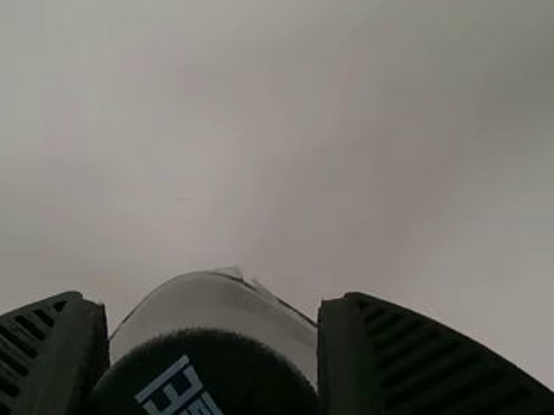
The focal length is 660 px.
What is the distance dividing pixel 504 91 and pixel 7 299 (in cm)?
24.8

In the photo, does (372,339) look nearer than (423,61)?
Yes

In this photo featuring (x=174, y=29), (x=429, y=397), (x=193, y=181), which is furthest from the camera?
(x=174, y=29)

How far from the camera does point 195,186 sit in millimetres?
300

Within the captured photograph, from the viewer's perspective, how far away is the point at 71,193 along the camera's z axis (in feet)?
0.969

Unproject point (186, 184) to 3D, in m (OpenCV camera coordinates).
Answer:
(-0.041, -0.010, 0.300)

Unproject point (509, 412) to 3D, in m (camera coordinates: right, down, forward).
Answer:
(0.031, 0.028, 0.088)

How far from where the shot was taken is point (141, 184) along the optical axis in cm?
29.8

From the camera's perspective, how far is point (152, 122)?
12.10 inches

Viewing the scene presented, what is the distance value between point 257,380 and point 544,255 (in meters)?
0.236

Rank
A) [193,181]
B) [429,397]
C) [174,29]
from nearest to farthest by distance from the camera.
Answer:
1. [429,397]
2. [193,181]
3. [174,29]

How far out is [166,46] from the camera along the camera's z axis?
0.318 meters

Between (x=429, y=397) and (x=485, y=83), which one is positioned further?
(x=485, y=83)

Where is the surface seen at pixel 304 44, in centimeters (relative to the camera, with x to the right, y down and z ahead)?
(1.3, -7.8, 32.3)

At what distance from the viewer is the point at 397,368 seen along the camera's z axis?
99 mm

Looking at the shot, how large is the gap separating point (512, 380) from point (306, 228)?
0.671ft

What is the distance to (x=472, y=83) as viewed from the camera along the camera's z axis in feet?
1.058

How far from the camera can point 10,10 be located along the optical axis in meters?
0.319

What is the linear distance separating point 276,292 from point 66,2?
0.570ft

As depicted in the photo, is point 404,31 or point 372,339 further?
point 404,31

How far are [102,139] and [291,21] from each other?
10.8 centimetres

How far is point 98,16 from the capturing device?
1.053 feet

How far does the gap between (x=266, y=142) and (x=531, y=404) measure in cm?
22.9
